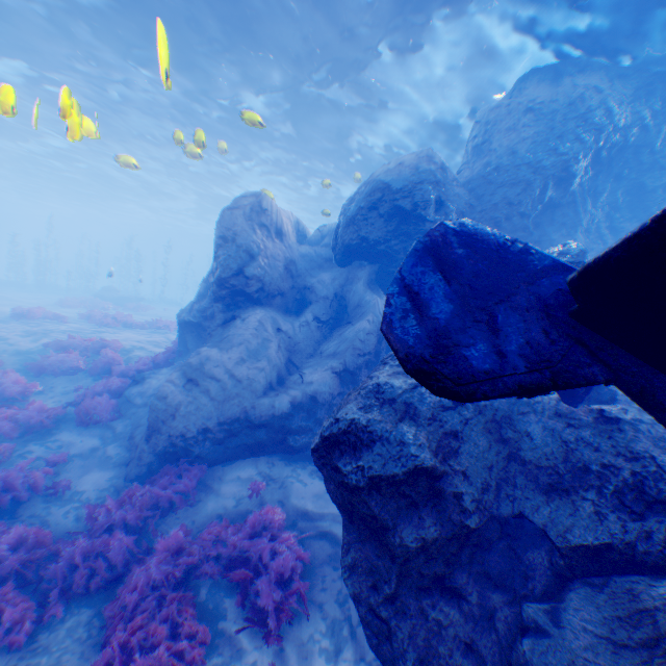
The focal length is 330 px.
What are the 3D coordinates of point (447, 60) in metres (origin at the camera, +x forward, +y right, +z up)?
(12.39, 4.28, 10.13)

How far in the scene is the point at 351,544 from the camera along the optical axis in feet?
14.9

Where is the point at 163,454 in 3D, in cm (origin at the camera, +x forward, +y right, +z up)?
(803, -408, -292)

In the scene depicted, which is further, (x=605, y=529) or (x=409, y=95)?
(x=409, y=95)

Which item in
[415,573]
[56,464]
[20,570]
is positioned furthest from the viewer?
[56,464]

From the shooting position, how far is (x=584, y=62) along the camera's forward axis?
11516 millimetres

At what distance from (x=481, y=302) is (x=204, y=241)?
8085 cm

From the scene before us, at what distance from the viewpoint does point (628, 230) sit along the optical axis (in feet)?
43.0

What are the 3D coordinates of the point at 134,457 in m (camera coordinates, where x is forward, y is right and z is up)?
(8.34, -4.97, -3.12)

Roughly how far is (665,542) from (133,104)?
2607 centimetres

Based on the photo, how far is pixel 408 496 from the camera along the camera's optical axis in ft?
13.6

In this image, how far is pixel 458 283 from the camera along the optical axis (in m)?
3.15

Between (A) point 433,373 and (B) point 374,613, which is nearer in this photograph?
(A) point 433,373

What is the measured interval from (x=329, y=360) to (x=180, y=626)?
6.19m

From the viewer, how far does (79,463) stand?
8.46 metres

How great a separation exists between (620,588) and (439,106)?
17.6 meters

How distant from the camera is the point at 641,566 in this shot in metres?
3.38

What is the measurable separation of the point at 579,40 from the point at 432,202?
728cm

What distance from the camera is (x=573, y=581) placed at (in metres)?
3.69

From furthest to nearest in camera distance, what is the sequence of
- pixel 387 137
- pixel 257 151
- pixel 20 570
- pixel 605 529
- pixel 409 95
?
pixel 257 151
pixel 387 137
pixel 409 95
pixel 20 570
pixel 605 529

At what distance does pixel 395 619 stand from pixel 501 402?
10.2 feet

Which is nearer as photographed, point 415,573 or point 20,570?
point 415,573

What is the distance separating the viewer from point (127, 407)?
1044 cm
